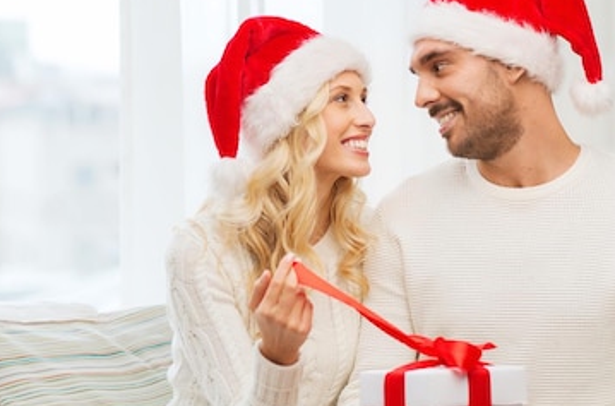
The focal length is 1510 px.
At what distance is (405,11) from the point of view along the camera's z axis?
3682 millimetres

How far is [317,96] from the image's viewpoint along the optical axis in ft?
8.10

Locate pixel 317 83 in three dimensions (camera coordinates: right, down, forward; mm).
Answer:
(17, -196, 2462)

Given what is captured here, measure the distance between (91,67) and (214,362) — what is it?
1397 mm

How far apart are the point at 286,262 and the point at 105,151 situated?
1561mm

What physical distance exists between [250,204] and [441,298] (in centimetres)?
34

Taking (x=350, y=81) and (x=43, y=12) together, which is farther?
(x=43, y=12)

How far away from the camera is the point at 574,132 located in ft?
12.4

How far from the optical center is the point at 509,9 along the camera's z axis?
2.45 meters

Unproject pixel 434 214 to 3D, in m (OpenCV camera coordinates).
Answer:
(0.21, 0.02, 2.49)

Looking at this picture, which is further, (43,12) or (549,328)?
(43,12)

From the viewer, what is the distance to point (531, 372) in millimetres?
2346

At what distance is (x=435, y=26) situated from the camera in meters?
2.48

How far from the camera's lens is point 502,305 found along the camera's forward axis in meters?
2.36

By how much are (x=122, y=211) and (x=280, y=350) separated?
1.40 meters

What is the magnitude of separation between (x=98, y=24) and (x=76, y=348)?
41.7 inches

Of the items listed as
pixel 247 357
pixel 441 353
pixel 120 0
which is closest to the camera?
pixel 441 353

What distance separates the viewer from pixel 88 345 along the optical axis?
2773mm

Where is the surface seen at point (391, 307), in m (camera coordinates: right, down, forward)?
(0.14, 0.17, 2.46)

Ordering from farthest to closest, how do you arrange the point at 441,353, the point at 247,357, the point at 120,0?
the point at 120,0, the point at 247,357, the point at 441,353

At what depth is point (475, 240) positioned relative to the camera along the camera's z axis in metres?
2.42

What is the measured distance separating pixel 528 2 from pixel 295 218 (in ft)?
1.72

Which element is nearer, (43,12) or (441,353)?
(441,353)
